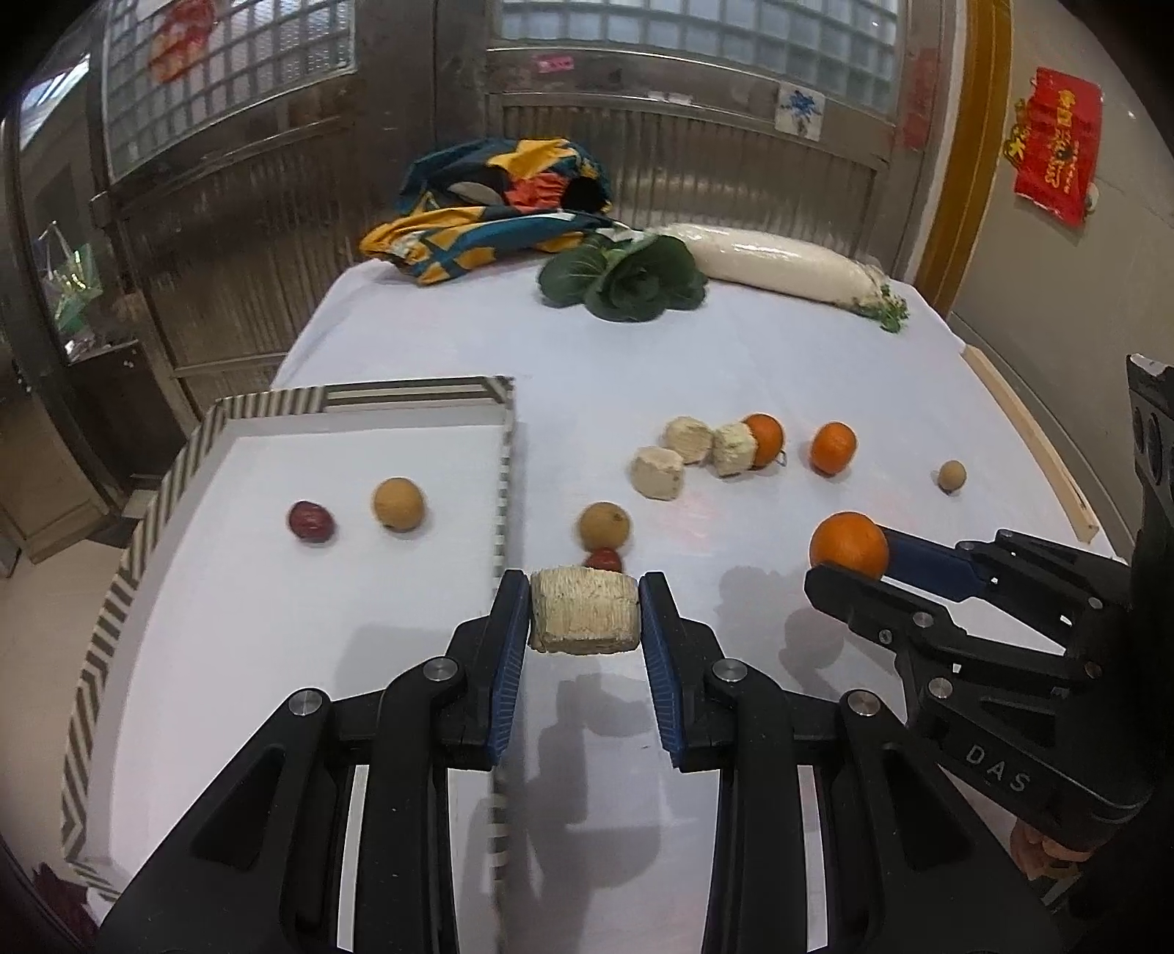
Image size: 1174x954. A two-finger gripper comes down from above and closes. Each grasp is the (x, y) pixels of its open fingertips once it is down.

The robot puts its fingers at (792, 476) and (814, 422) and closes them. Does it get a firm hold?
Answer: No

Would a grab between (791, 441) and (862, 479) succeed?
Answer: Yes

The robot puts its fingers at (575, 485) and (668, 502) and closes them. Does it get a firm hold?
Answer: No

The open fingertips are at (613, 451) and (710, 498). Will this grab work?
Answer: Yes

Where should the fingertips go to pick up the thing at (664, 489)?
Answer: [[613, 467], [701, 489]]

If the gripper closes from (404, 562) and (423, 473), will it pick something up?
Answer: Yes

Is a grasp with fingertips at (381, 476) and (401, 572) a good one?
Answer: Yes

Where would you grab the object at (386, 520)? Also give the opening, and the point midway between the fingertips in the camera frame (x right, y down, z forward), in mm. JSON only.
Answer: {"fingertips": [[360, 532], [445, 498]], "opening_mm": 49, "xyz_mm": [-94, 19, 224]}

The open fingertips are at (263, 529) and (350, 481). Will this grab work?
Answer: No

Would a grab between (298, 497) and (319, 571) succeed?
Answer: Yes

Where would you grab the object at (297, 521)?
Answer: [[301, 558], [326, 502]]

